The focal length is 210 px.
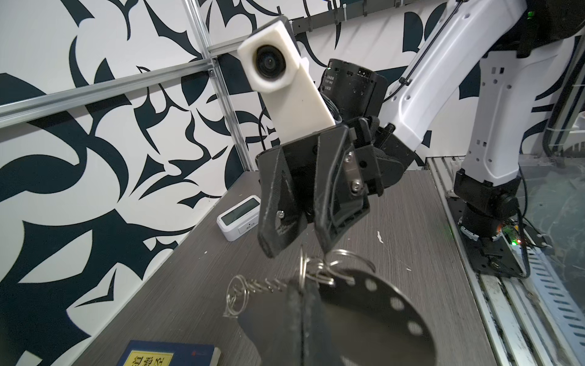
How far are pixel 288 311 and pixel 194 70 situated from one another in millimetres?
783

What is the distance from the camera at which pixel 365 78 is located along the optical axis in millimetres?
203

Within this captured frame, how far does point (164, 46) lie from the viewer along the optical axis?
1.976ft

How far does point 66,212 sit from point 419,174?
0.890 meters

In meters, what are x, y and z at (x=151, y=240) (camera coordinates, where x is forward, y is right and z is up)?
(0.590, -0.390, -0.149)

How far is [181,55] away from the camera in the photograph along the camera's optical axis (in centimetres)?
65.4

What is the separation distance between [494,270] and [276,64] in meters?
0.495

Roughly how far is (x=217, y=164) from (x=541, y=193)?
96.0 cm

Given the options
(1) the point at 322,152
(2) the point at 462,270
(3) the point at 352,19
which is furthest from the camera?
(3) the point at 352,19

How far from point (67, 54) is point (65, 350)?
558 mm

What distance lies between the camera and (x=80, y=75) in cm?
44.4

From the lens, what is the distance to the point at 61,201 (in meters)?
0.433

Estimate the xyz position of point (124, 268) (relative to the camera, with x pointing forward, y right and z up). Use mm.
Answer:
(532, -415, -197)

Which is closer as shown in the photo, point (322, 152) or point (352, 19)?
point (322, 152)

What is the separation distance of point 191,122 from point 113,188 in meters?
0.293

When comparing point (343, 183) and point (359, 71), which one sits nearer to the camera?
point (343, 183)

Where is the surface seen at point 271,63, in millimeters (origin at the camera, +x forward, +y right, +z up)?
(140, -14, 77)

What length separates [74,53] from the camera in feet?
1.422

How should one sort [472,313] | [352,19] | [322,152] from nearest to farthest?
[322,152] < [472,313] < [352,19]

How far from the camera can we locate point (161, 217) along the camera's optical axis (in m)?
0.616

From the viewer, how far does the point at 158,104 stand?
59.9 cm

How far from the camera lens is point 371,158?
16.7 cm

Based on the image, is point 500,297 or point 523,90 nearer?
point 523,90
